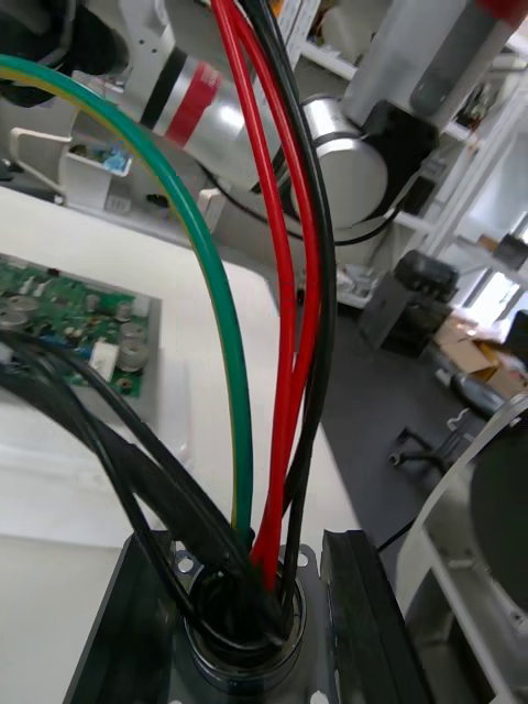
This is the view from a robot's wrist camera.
What's the z-distance of pixel (426, 605) from the camera (cm)? Number only.
=> 35
Of pixel (210, 204) and pixel (90, 135), is the latter farther from the camera? True or false?
=> True.
Farther one, pixel (396, 298) or pixel (250, 252)?
=> pixel (396, 298)
Which is further off, pixel (433, 281) or pixel (37, 485)?
=> pixel (433, 281)
Estimate the real-world distance between pixel (37, 485) and pixel (250, 252). [cm] Number only.
=> 168
If you measured straight from pixel (426, 605) to pixel (210, 204) with a ruler, what would you get (cm)? Number only.
=> 163
